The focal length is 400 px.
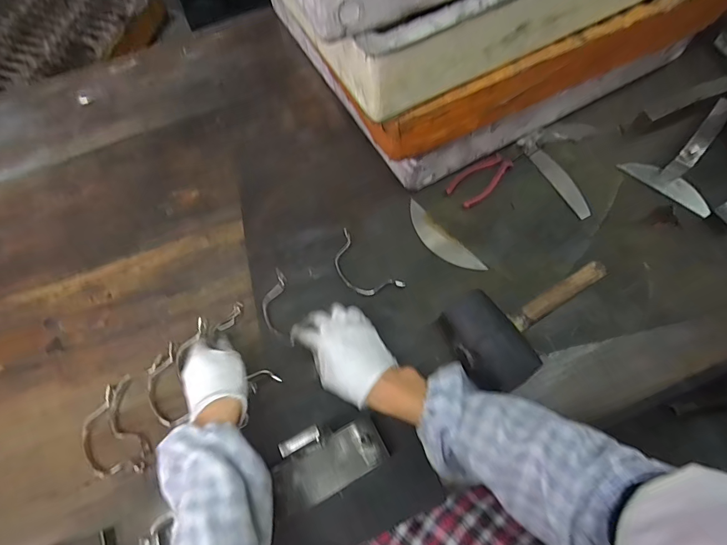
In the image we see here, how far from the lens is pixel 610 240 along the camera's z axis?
0.555 metres

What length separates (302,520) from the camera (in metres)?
0.444

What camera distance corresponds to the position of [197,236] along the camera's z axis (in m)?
0.618

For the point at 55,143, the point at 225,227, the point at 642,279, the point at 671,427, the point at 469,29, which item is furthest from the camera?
the point at 671,427

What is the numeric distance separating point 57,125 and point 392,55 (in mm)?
685

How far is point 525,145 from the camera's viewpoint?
0.625m

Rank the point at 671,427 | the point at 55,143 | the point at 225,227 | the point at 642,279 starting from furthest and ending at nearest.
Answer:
1. the point at 671,427
2. the point at 55,143
3. the point at 225,227
4. the point at 642,279

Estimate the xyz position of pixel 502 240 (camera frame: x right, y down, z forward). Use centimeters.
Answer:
(19.9, -4.6, 57.5)

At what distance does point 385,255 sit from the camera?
22.54 inches

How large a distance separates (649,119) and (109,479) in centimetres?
87.9

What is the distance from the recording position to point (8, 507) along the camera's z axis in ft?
1.539

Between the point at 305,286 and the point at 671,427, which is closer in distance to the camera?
the point at 305,286

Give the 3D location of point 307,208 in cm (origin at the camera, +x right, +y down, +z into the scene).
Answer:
(-8.6, -9.8, 61.5)

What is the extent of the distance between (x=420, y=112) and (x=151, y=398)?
1.590ft

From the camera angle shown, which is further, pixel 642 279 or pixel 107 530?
pixel 642 279

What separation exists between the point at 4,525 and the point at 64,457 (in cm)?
8.2

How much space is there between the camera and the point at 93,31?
112.0cm

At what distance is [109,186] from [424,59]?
552 mm

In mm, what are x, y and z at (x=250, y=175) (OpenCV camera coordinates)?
(-184, -158, 655)

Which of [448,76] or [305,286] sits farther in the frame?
[305,286]

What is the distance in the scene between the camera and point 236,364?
43.6 cm

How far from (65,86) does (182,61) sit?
0.230 metres

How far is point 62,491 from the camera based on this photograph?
47.3cm
